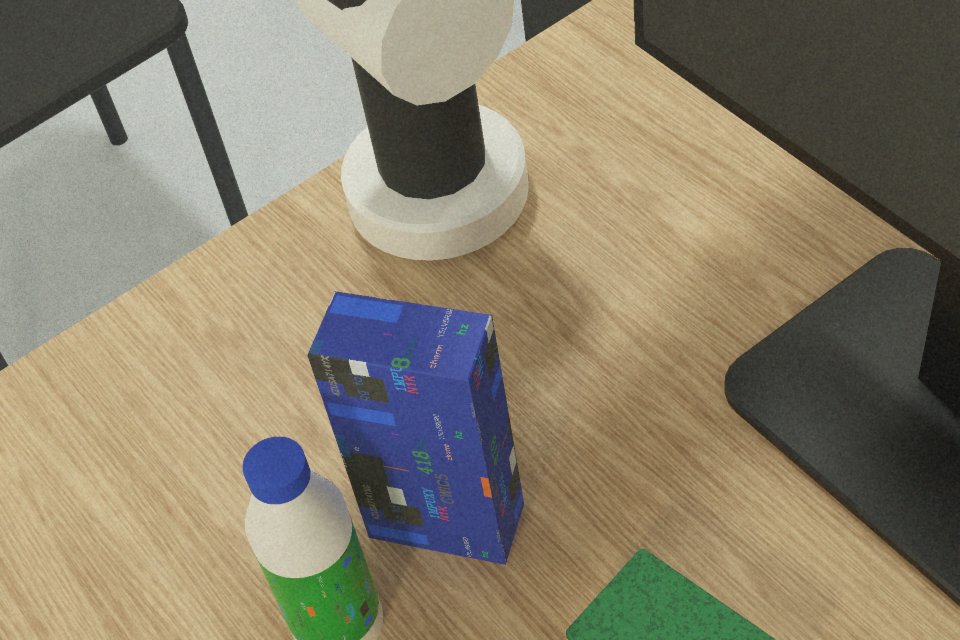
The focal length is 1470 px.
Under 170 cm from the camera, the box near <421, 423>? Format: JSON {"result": true}
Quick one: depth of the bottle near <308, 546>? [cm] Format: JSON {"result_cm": 71.0}
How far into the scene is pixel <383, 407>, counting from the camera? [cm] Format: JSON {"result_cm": 72.9}
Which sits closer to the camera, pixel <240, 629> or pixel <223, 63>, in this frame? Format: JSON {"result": "pixel <240, 629>"}
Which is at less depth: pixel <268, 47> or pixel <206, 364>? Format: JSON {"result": "pixel <206, 364>"}
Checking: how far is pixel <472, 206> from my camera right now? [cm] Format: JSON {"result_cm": 95.3}
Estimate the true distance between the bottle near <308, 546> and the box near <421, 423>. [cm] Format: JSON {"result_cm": 8.2}
